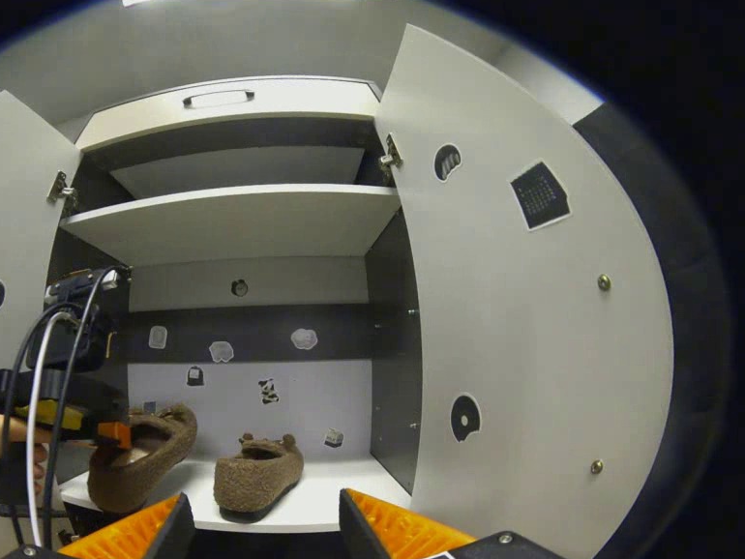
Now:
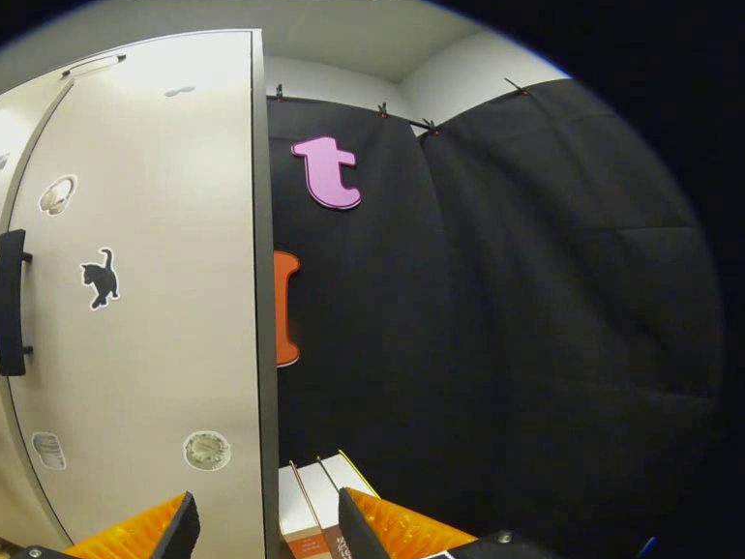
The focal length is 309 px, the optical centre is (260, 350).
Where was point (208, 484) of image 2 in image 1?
hidden
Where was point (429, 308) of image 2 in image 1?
hidden
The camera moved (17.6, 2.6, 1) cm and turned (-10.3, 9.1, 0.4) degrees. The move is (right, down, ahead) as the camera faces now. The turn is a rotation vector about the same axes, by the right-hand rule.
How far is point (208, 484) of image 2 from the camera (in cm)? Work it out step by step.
Match in image 1: hidden, so can't triangulate
Depth ~ 30.4 cm
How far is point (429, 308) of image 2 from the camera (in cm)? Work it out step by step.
Match in image 1: hidden, so can't triangulate
Depth ~ 78.5 cm
